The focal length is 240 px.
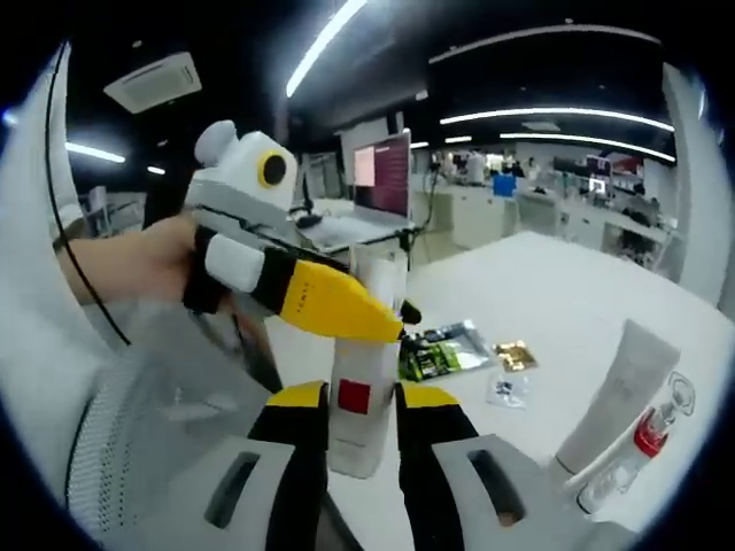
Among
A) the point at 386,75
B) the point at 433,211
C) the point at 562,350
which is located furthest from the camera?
the point at 433,211

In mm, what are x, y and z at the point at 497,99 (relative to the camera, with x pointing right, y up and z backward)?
(2482, 3270, -3076)

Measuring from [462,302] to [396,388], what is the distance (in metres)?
0.447

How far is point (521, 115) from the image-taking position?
3.252 metres

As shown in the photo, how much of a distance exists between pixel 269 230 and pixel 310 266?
0.327ft

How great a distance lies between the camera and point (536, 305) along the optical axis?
435 mm

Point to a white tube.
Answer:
[614,395]

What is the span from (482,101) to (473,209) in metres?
2.838

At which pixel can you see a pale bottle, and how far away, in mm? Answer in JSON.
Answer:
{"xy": [355, 408], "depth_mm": 98}

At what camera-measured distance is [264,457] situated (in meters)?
0.050

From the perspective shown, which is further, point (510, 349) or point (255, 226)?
point (510, 349)

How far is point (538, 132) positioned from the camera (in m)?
3.412

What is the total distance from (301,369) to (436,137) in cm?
561.0

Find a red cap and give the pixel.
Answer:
[649,442]

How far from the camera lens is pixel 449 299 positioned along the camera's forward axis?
52.0cm

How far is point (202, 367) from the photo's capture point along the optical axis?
201 millimetres

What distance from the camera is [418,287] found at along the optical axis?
590mm

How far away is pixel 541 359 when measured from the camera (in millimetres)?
298

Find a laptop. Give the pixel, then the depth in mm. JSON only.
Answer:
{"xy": [384, 172], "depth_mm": 669}

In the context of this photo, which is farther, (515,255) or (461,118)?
(461,118)

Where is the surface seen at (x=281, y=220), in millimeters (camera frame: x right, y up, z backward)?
(-64, 45, -184)
